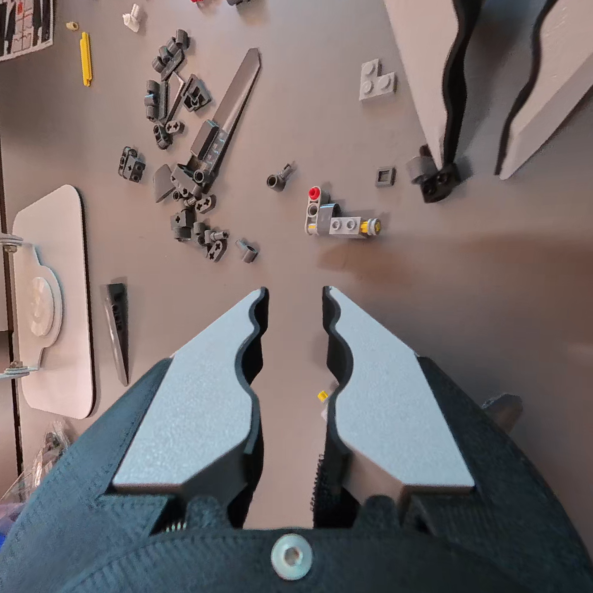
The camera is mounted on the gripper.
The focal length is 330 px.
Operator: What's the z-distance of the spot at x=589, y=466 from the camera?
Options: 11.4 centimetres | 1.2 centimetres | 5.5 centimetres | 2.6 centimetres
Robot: 11.4 centimetres
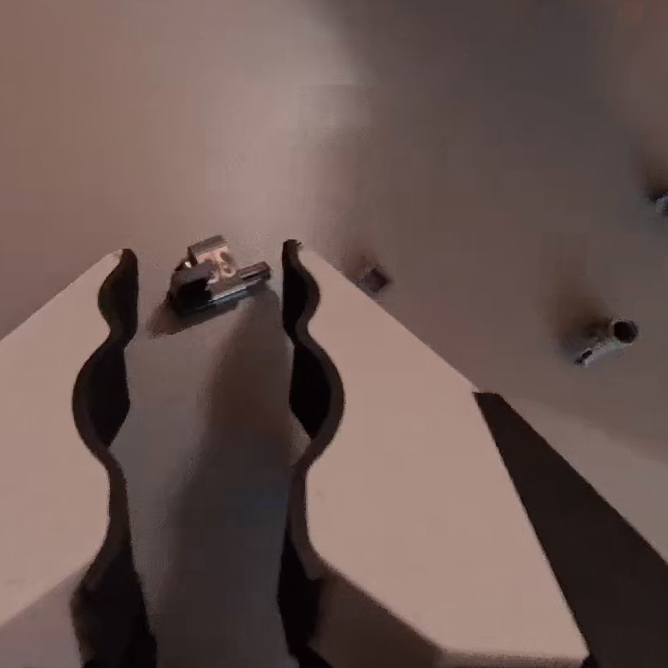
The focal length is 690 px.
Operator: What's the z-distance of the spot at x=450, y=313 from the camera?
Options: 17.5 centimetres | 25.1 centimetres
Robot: 17.5 centimetres
